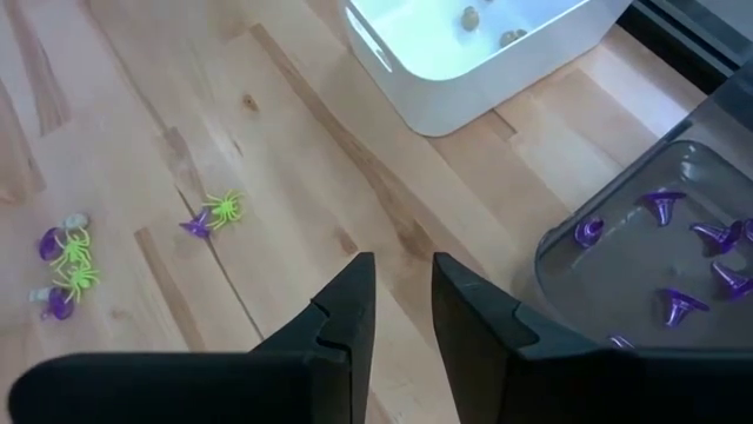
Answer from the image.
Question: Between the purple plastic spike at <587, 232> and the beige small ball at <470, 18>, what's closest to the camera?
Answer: The purple plastic spike.

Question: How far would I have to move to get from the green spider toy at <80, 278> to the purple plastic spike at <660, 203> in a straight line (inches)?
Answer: 16.0 in.

